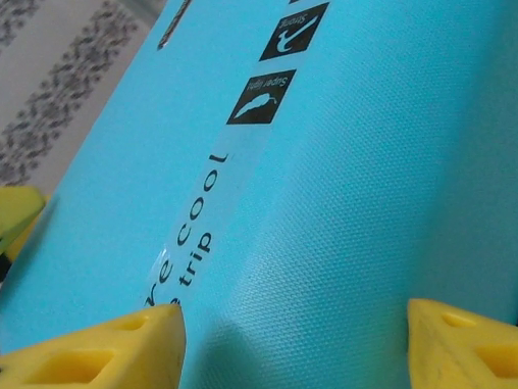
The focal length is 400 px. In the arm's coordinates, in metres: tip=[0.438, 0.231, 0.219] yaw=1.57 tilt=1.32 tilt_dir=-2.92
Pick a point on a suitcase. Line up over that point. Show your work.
Suitcase: pixel (324, 146)
Going straight down, the gripper lands at: (290, 323)
Offset right in the picture ≈ 0.021 m
Offset up in the picture ≈ 0.036 m
Picture right, in the arm's axes = (cos(yaw), sin(yaw)) = (cos(1.57), sin(1.57)) = (0.001, 1.000)
Picture up, in the arm's axes = (-sin(yaw), cos(yaw)) = (-1.000, 0.001)
Move = offset right * picture right + offset up * picture up = 0.021 * (0.001, 1.000) + 0.036 * (-1.000, 0.001) = (-0.036, 0.021) m
Goal = tip + move = (0.438, 0.231) + (-0.036, 0.021) = (0.402, 0.252) m
Length of the move = sqrt((-0.036)^2 + 0.021^2) = 0.042 m
Lined up to begin with (within 0.02 m)? 0.042 >= 0.02, so no
